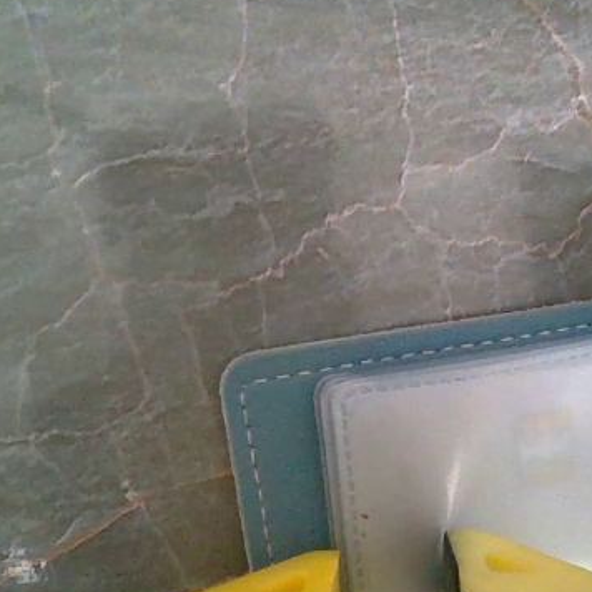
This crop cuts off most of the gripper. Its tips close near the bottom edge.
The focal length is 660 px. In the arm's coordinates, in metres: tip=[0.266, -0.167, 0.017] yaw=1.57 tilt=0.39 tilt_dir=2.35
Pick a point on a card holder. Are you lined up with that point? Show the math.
Card holder: pixel (270, 423)
Where the gripper would land: (387, 550)
Gap right in the image ≈ -0.016 m
Gap up in the image ≈ 0.021 m
Image right, in the arm's axes = (cos(yaw), sin(yaw)) = (cos(1.57), sin(1.57)) = (0.001, 1.000)
Image up, in the arm's axes = (-sin(yaw), cos(yaw)) = (-1.000, 0.001)
Move = gap right × image right + gap up × image up = -0.016 × (0.001, 1.000) + 0.021 × (-1.000, 0.001) = (-0.021, -0.016) m
Goal = tip + move = (0.266, -0.167) + (-0.021, -0.016) = (0.245, -0.183) m
Length of the move = √((-0.021)² + (-0.016)²) = 0.026 m
Lined up (within 0.02 m)? 0.026 ≥ 0.02, so no
